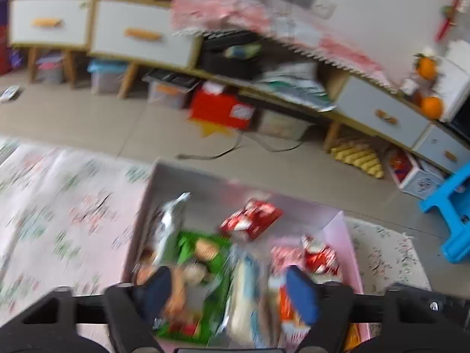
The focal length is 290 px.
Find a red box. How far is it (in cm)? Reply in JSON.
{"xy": [221, 108], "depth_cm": 102.5}
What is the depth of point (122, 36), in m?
0.806
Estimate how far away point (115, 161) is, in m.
0.351
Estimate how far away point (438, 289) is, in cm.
89.8
